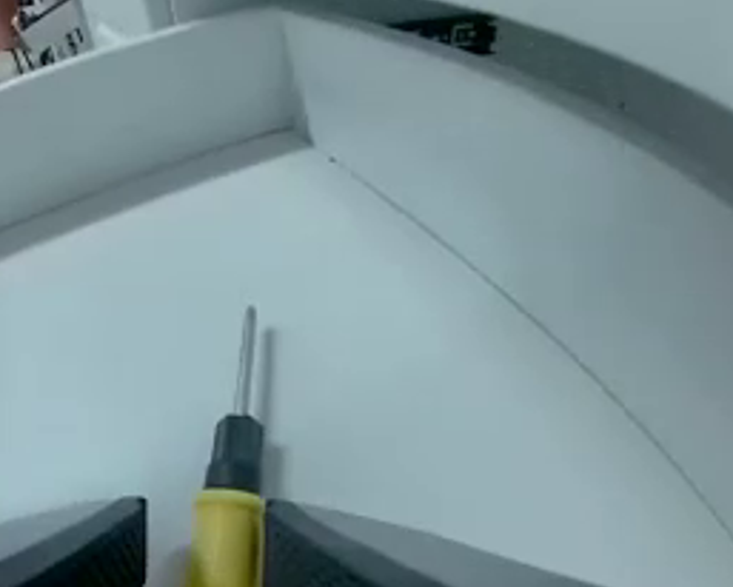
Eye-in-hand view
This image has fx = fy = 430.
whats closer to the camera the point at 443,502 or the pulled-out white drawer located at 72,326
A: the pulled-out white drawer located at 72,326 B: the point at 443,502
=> B
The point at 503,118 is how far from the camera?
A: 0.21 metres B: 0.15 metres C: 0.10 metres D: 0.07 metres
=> B
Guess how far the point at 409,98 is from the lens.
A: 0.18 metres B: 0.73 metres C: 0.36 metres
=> A
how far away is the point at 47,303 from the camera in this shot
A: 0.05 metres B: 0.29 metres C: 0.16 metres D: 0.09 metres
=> C
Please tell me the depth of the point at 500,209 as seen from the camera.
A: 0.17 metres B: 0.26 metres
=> A
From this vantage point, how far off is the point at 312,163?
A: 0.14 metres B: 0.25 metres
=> B
